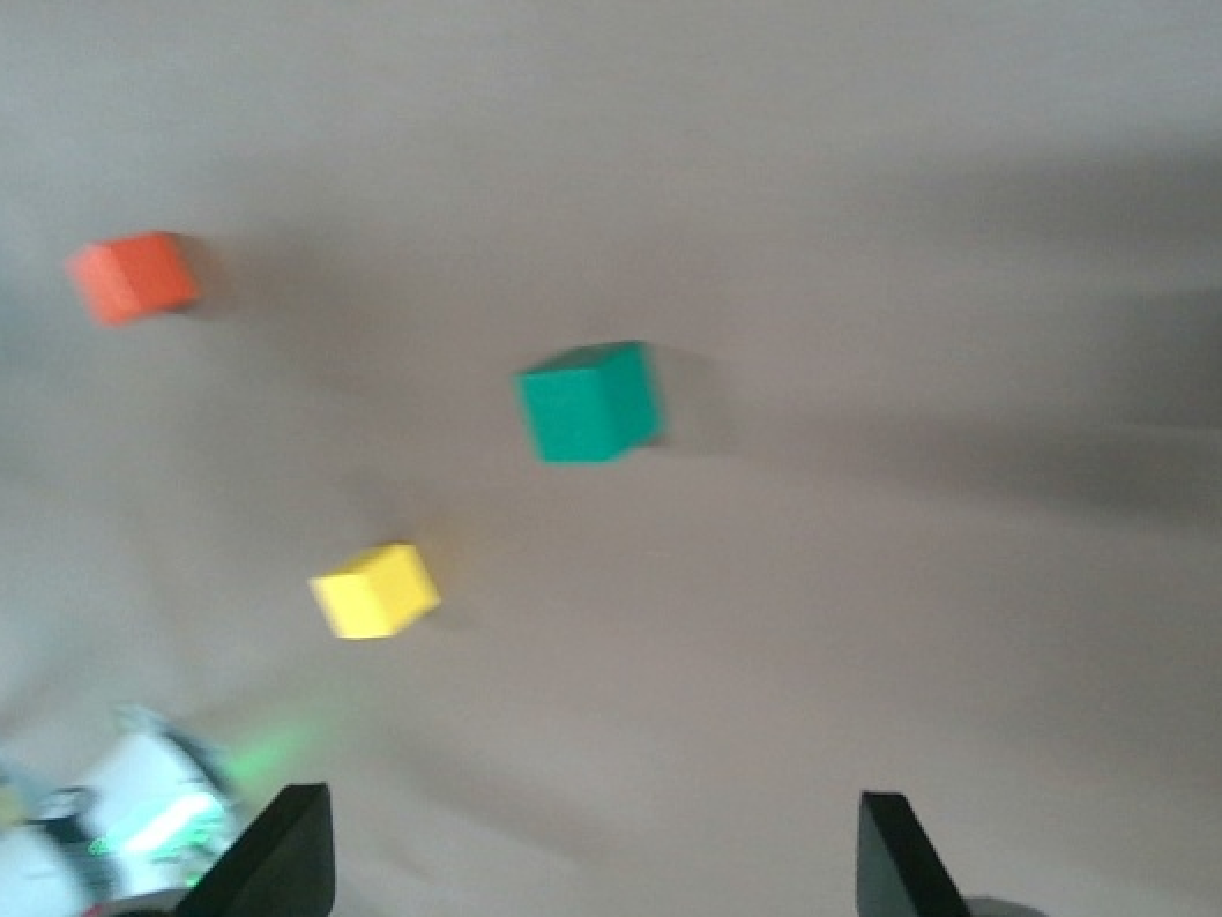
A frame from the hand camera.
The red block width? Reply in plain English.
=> The red block: about 7.4cm.
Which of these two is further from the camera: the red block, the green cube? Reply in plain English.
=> That would be the red block.
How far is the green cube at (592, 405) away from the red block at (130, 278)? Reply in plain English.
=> The distance is about 39.9cm.
